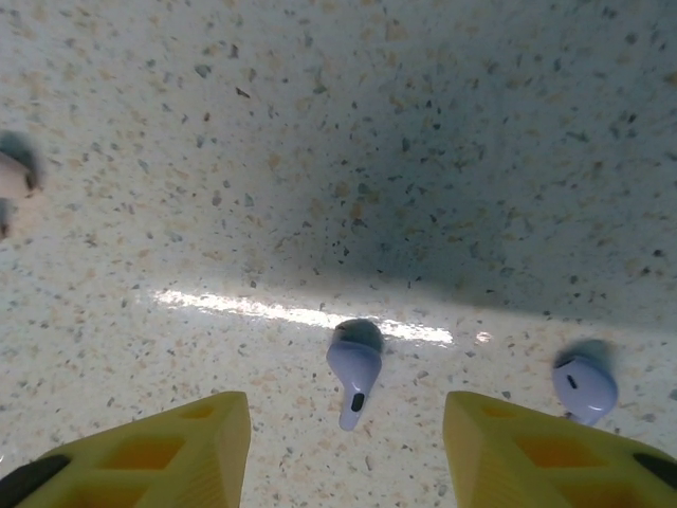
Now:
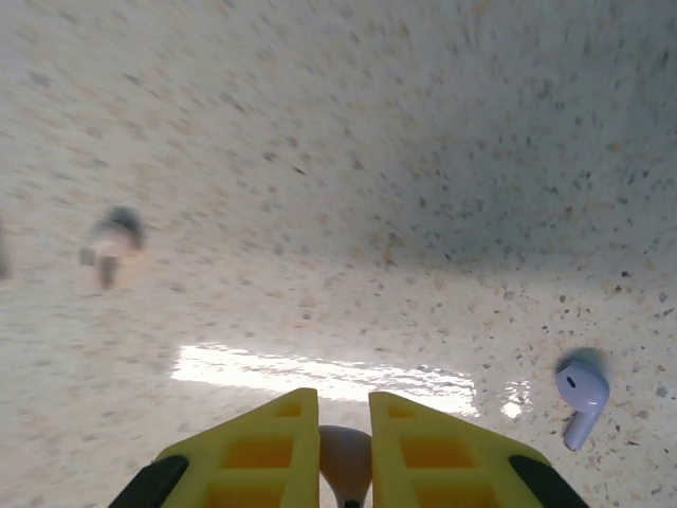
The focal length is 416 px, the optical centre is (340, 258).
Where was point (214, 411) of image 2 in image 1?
[145, 386]
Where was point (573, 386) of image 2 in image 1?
[574, 387]
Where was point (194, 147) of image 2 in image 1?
[99, 52]
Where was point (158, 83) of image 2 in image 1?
out of view
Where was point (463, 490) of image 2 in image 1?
on the gripper
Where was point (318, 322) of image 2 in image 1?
[270, 291]
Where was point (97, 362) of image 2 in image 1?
[2, 325]
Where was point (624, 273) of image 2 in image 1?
[657, 252]
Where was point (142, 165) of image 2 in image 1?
[30, 74]
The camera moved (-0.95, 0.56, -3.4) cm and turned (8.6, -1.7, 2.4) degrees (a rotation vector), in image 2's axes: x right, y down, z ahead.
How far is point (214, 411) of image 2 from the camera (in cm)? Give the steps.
Same point in image 1: (145, 386)
Lens distortion: small
Without the rotation = (145, 386) rotated by (-8.6, 1.7, -2.4) degrees = (156, 464)
Disparity in x = 156 - 214 = -58 px
Pixels from centre = 156 - 340 = -184 px
Depth = (focal length * move right - pixels from centre * move ahead) / disparity = (416 * (-0.95) - (-184) * (-3.4)) / (-58) = (-395.2 - 625.6) / (-58) = -1020.8 / (-58) = 17.6 cm
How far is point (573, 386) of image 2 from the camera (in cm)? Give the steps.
Same point in image 1: (574, 387)
Lens distortion: small
Without the rotation = (574, 387) rotated by (-8.6, 1.7, -2.4) degrees = (612, 451)
Disparity in y = 451 - 386 = 65 px
Pixels from centre = 451 - 258 = 193 px
Depth = (focal length * move down - pixels from centre * move ahead) / disparity = (416 * 0.56 - 193 * (-3.4)) / 65 = (232.96 - (-656.2)) / 65 = 889.16 / 65 = 13.7 cm
